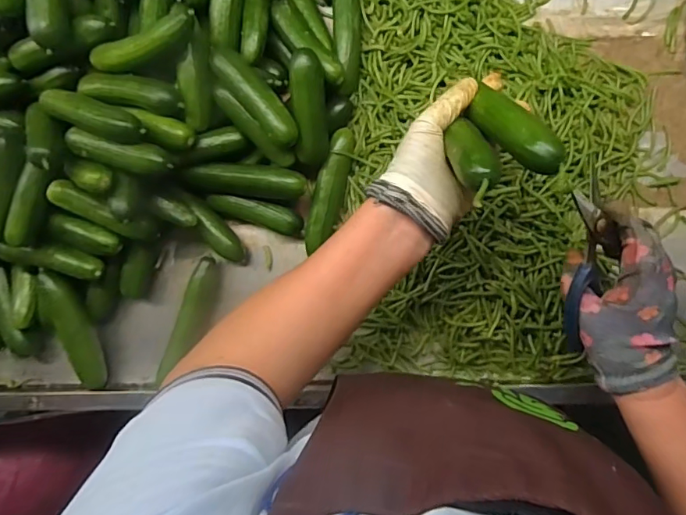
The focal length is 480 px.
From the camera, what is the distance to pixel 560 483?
212mm

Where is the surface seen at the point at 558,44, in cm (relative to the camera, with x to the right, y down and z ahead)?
(22.7, -22.4, 46.6)

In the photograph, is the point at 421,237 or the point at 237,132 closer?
the point at 421,237

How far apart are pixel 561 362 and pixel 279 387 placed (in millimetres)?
277

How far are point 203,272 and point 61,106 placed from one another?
206 millimetres

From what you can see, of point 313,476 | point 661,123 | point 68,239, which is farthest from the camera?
point 68,239

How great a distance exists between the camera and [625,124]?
1.478ft

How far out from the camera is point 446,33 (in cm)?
46.9

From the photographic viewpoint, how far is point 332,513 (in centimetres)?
22.4

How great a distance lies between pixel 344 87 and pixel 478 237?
0.210 meters

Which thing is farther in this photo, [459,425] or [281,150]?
[281,150]

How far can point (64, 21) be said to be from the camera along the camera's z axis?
0.454 m

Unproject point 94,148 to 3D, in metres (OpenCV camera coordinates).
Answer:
(-0.231, -0.106, 0.477)

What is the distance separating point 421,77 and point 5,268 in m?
0.506

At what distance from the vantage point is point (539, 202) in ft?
1.484

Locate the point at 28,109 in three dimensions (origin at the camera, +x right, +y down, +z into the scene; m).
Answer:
(-0.315, -0.153, 0.517)

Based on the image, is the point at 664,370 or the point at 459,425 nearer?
the point at 459,425

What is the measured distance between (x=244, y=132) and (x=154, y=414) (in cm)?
28.2

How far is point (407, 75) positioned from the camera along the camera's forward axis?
485 millimetres

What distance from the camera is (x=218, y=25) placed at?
1.561 feet

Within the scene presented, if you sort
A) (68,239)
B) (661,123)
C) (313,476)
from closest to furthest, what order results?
(313,476) < (661,123) < (68,239)

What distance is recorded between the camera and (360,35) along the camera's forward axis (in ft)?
1.652

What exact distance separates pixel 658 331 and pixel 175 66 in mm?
476
